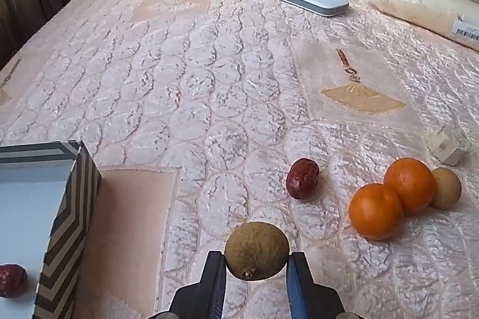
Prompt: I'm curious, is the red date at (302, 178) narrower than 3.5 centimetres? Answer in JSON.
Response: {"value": true}

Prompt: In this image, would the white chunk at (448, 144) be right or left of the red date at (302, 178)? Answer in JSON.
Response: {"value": "right"}

